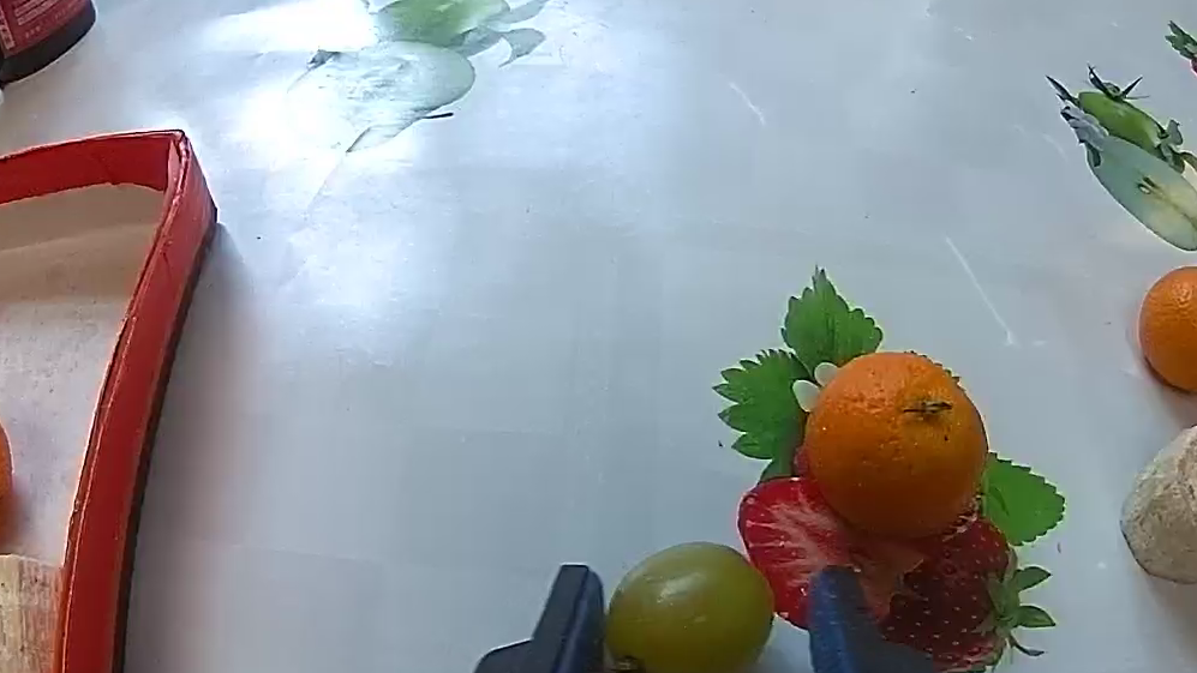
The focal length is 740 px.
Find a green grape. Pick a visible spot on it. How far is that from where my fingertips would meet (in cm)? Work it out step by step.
Where the fingertips would meet: pixel (702, 589), depth ~ 13.1 cm
Green grape: pixel (690, 620), depth ~ 10.8 cm
Ahead = object depth - fingertip depth = 10.8 - 13.1 = -2.3 cm
Right of the fingertips ~ -0.2 cm
Down from the fingertips ~ -0.1 cm
Straight-line distance = sqrt(ahead**2 + right**2 + down**2) = sqrt((-2.3)**2 + (-0.2)**2 + (-0.1)**2) = 2.3 cm
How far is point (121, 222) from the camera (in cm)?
15.0
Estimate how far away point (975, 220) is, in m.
0.200
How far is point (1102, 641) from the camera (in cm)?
13.8
